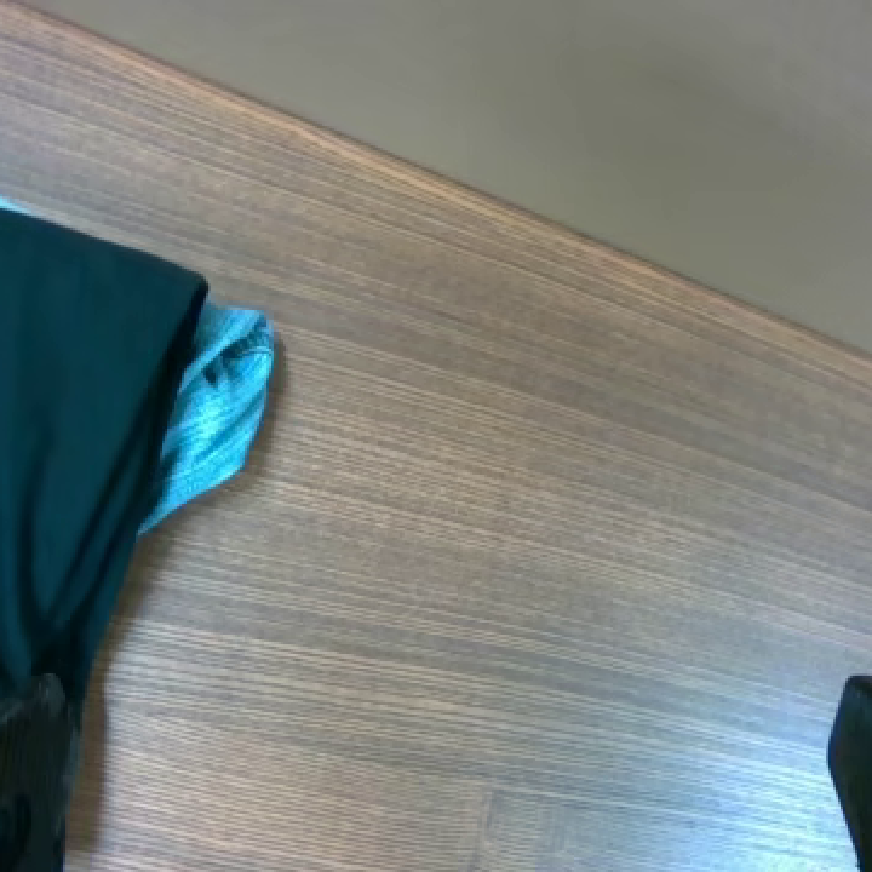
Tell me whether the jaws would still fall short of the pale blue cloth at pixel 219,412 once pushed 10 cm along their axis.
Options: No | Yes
Yes

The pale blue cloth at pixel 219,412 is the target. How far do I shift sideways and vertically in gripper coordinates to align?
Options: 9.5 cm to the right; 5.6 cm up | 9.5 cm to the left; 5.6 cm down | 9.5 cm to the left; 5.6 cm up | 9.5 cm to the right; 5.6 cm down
9.5 cm to the left; 5.6 cm down

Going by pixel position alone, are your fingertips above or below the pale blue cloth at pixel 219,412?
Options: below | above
below

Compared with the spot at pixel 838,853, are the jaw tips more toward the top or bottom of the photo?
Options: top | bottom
top

